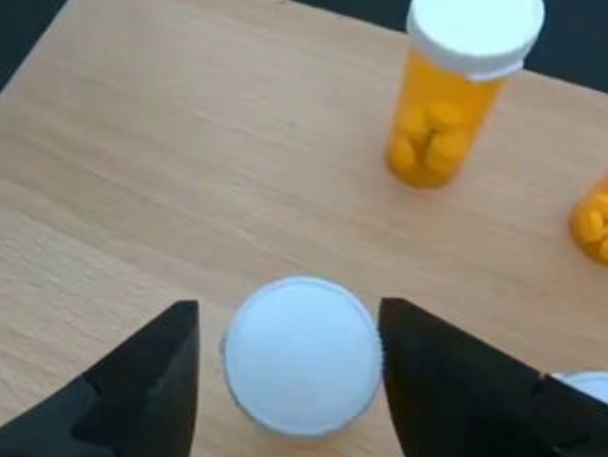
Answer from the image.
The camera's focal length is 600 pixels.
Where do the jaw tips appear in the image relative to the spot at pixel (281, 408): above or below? above
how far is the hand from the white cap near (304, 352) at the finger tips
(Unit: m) 0.011 meters
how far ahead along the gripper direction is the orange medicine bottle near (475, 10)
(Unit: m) 0.034 meters
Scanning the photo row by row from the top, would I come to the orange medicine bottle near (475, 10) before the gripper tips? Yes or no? yes
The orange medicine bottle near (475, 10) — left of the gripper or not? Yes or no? no
